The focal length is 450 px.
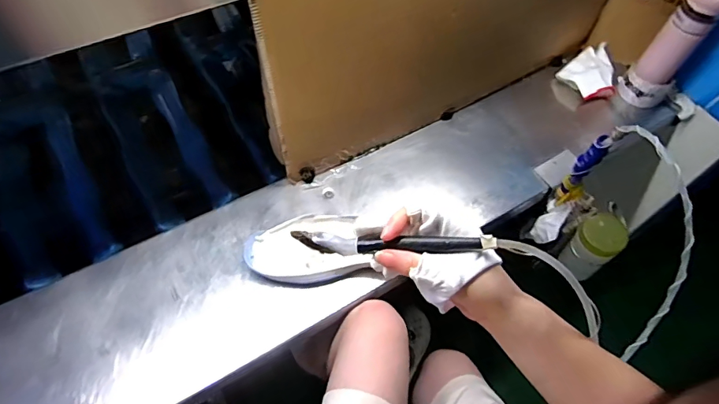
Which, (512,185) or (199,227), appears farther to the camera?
(512,185)

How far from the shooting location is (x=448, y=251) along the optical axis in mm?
356

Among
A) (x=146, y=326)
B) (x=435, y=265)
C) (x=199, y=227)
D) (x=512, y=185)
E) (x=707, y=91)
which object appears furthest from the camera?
(x=707, y=91)

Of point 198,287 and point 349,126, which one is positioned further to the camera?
point 349,126

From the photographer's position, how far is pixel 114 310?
0.615m

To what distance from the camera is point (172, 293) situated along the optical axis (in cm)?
63.1

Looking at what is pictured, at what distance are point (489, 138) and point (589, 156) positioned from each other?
0.620 feet

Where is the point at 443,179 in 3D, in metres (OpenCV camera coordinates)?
(0.142, -0.037, 0.755)

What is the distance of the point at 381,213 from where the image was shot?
0.729m

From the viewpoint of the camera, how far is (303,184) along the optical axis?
0.740m

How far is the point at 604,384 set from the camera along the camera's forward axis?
1.209 ft

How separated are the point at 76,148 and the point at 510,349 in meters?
0.793

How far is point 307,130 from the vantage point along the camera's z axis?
66.7 centimetres

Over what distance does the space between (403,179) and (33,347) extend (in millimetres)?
564

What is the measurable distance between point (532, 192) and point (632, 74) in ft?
1.177

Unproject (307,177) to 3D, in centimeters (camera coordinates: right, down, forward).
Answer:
(-8.4, -3.9, 73.5)

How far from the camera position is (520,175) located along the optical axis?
77.8 centimetres

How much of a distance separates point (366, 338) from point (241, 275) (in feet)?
0.664

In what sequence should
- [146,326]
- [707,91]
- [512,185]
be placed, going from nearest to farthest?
[146,326] → [512,185] → [707,91]

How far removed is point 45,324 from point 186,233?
0.207 meters

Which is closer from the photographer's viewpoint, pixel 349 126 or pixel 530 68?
pixel 349 126

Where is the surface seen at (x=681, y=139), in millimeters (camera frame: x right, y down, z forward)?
(689, -133, 947)

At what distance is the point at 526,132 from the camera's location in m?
0.852
